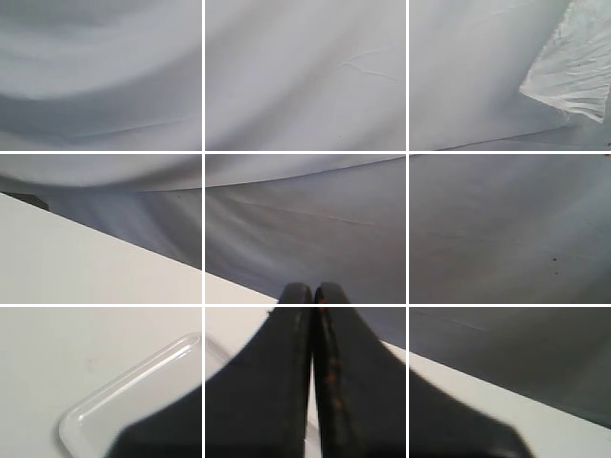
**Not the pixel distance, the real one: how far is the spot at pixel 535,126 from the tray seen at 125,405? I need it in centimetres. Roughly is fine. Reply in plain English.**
A string stretched from the spot at pixel 535,126 to the tray seen at 125,405 would measure 87 centimetres.

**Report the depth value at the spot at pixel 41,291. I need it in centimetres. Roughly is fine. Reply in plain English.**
The z-distance from the camera to the spot at pixel 41,291 is 70 centimetres.

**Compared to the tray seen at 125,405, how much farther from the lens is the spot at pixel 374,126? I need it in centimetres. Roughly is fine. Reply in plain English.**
The camera's distance to the spot at pixel 374,126 is greater than its distance to the tray seen at 125,405 by 53 centimetres.

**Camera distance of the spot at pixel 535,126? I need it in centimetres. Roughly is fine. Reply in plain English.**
From the lens, the spot at pixel 535,126 is about 95 centimetres away.

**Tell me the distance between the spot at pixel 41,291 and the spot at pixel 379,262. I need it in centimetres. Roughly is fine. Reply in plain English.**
As the crow flies, the spot at pixel 41,291 to the spot at pixel 379,262 is 81 centimetres.

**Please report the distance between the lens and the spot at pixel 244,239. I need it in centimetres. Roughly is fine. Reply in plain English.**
The depth of the spot at pixel 244,239 is 140 centimetres.

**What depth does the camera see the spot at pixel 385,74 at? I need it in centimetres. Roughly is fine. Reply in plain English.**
The camera depth at the spot at pixel 385,74 is 101 centimetres.

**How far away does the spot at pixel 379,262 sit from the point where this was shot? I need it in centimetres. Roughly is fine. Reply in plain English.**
Looking through the camera, the spot at pixel 379,262 is about 125 centimetres away.

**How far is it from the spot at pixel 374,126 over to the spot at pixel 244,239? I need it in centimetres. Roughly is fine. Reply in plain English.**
The real-world distance between the spot at pixel 374,126 and the spot at pixel 244,239 is approximately 55 centimetres.

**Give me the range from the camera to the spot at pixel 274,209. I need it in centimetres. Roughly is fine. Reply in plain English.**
Looking through the camera, the spot at pixel 274,209 is about 131 centimetres away.

